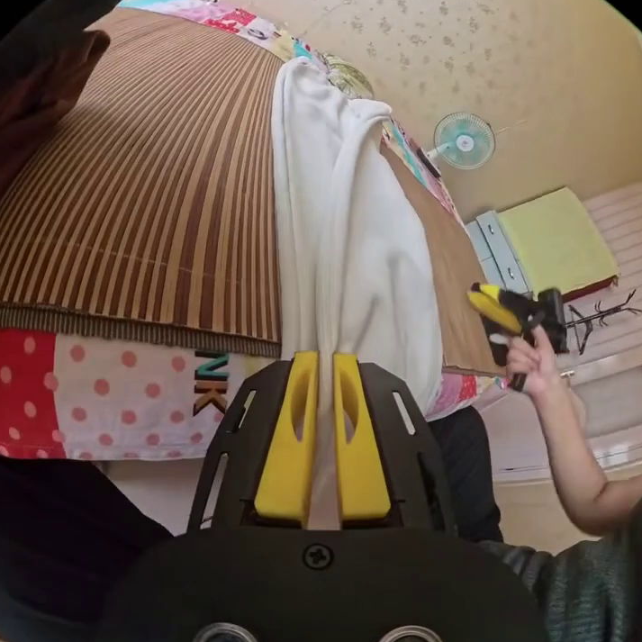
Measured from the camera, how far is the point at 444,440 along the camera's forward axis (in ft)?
1.72

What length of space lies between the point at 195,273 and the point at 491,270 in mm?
2837

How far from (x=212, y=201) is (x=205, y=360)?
6.38 inches

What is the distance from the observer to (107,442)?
0.12 m

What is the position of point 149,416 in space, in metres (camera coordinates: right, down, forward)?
(-0.121, 0.062, 0.145)

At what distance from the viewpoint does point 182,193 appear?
209mm

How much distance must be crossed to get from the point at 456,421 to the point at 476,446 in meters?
0.08

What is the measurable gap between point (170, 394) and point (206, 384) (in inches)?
1.13

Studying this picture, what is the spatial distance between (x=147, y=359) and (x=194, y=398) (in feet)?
0.15

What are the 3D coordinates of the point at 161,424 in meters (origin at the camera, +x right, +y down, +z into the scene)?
(-0.116, 0.070, 0.152)

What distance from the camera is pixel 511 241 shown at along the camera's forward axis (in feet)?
7.26

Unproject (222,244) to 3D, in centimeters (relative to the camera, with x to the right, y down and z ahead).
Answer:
(-9.0, -7.2, 22.3)

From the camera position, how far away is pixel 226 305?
0.672ft

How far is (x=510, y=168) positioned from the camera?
1786mm

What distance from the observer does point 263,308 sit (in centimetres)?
23.1

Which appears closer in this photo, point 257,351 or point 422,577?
point 422,577

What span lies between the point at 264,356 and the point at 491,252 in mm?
2886

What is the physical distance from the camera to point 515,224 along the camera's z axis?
2.20 metres

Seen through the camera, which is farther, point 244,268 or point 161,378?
point 244,268

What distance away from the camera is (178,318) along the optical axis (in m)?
0.17

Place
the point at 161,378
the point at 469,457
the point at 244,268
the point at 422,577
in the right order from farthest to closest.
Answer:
the point at 469,457, the point at 244,268, the point at 161,378, the point at 422,577

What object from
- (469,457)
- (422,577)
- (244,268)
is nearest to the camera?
(422,577)

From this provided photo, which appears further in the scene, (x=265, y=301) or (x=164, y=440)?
(x=265, y=301)
